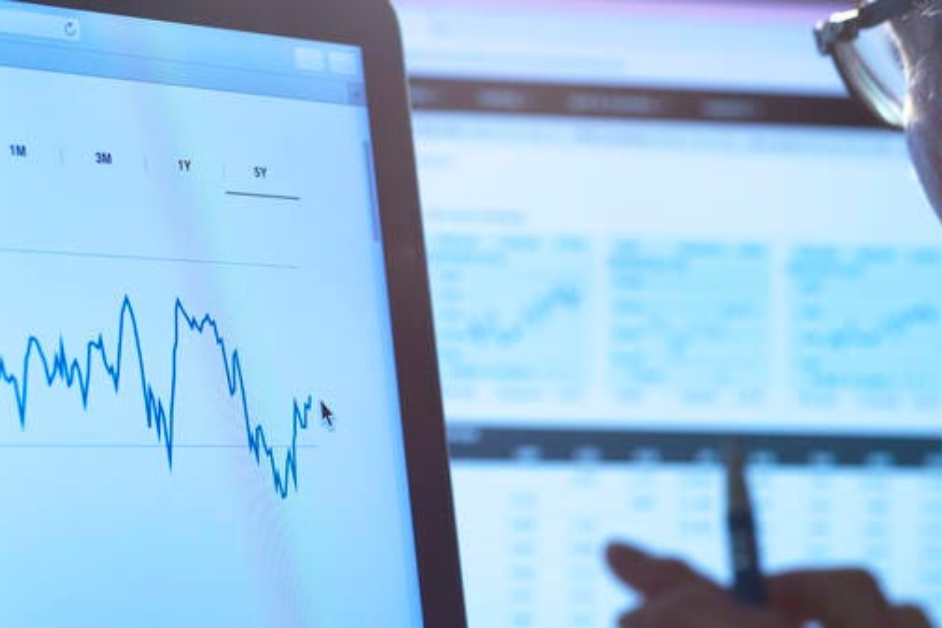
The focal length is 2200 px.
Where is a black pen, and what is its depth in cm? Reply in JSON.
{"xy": [743, 532], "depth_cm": 105.8}
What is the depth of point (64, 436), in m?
0.87
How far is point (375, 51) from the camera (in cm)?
94.7
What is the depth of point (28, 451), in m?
0.86
